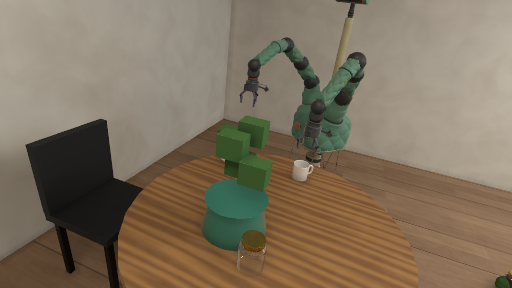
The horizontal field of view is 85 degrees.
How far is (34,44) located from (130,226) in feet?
4.339

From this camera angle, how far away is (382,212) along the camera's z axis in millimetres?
1397

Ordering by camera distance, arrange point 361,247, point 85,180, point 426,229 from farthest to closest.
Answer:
point 426,229 → point 85,180 → point 361,247

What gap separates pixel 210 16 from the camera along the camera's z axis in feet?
10.926

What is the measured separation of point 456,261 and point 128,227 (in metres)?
2.466

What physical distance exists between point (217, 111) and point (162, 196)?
116.55 inches

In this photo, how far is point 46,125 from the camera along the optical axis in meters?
1.826

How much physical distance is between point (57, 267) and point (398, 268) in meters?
1.970

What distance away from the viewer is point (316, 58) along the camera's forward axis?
360.4 cm

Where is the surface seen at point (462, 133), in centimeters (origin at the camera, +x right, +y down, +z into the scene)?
(246.8, -12.5, 332.8)

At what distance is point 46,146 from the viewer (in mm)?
1404

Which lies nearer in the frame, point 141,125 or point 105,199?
point 105,199

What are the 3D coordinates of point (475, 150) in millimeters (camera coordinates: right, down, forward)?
(2637, 78, 3345)

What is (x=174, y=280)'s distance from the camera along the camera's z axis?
0.926 meters

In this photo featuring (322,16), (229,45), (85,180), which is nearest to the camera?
(85,180)

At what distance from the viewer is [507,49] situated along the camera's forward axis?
2.898 m

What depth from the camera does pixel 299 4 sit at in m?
3.441

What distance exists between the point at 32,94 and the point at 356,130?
3.418 meters

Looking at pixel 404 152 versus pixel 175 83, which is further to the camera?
pixel 404 152

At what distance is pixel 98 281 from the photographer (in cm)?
172.2

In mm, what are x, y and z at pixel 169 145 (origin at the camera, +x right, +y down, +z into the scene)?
(-999, 17, 3216)

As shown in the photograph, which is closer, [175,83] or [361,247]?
[361,247]

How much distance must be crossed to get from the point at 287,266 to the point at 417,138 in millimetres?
3197
